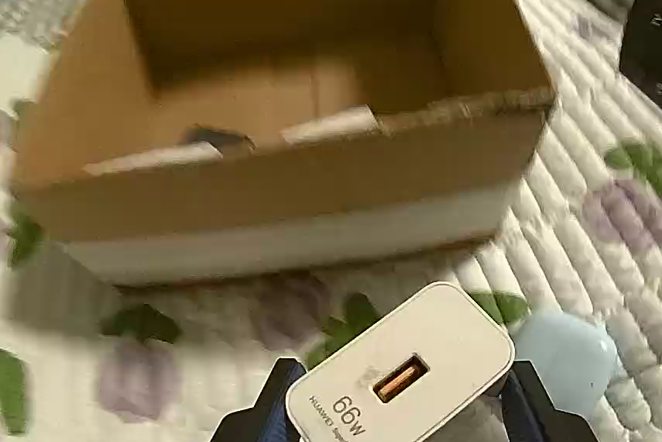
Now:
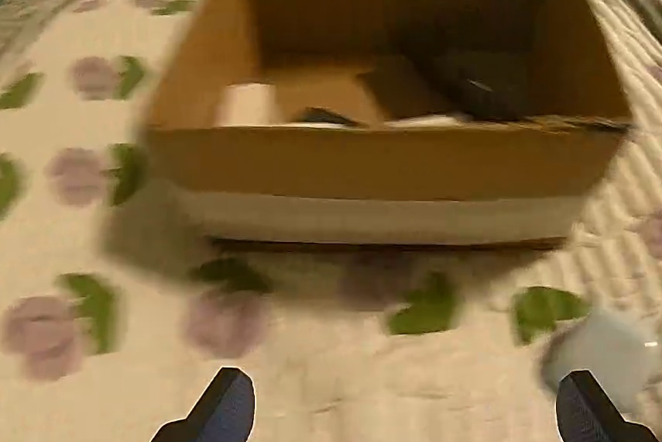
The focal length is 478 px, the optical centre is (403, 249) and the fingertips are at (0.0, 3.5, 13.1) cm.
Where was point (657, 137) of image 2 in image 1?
[588, 102]
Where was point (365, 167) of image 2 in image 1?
[255, 188]
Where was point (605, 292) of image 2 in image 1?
[546, 289]
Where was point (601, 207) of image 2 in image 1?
[532, 190]
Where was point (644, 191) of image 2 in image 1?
[579, 166]
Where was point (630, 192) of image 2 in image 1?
[564, 169]
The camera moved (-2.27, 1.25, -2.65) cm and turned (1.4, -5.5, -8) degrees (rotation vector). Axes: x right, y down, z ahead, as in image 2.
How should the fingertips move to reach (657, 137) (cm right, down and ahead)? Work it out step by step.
Same point in image 1: (588, 102)
Lens distortion: too large to triangulate
Depth ≈ 28.7 cm
Right of the camera ≈ 17.4 cm
Down from the camera ≈ -7.6 cm
Offset = (right, down, depth) − fingertips = (17.4, -7.6, 28.7) − (0.0, 3.5, 13.1) = (17.4, -11.1, 15.6) cm
Between the fingers? no
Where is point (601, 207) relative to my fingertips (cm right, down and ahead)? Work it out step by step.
Same point in image 1: (532, 190)
Lens distortion: too large to triangulate
Depth ≈ 28.3 cm
Right of the camera ≈ 12.5 cm
Down from the camera ≈ -2.7 cm
Offset = (right, down, depth) − fingertips = (12.5, -2.7, 28.3) − (0.0, 3.5, 13.1) = (12.5, -6.2, 15.2) cm
Between the fingers? no
